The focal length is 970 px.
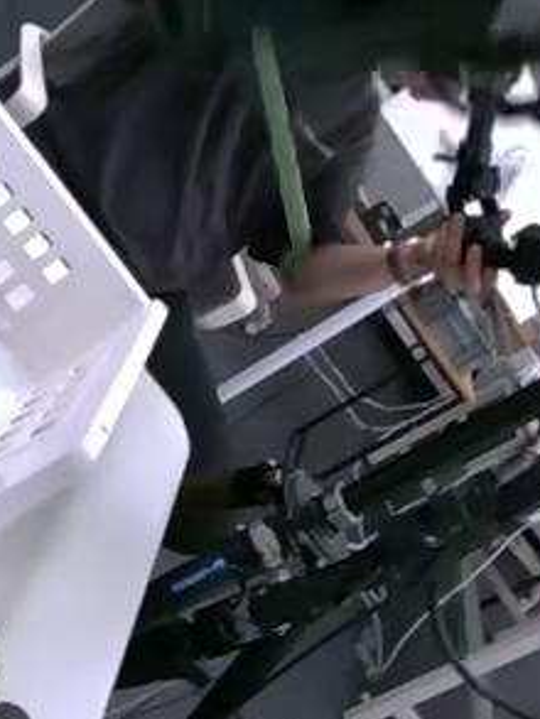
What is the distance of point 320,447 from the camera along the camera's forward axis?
3.934 meters

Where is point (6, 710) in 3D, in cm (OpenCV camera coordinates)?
(-15.3, 20.3, 56.5)

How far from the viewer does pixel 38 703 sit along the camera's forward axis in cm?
60.0

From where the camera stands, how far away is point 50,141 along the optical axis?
138.9cm

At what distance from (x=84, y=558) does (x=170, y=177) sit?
820mm

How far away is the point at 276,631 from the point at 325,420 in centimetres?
323.3

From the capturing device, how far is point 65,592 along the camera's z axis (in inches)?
26.72

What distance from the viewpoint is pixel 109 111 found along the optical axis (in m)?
1.373

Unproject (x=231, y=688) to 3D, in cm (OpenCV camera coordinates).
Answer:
(-4.3, 34.7, 105.8)

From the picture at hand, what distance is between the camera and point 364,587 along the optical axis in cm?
88.2

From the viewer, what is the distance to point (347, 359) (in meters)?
4.454

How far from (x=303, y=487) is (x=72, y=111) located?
0.699 metres

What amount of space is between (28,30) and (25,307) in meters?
0.868

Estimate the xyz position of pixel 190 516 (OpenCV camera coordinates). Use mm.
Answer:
(-90, 171, 1080)

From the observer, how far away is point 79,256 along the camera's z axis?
0.763 m

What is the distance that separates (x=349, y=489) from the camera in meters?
1.002

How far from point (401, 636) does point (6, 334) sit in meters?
2.985
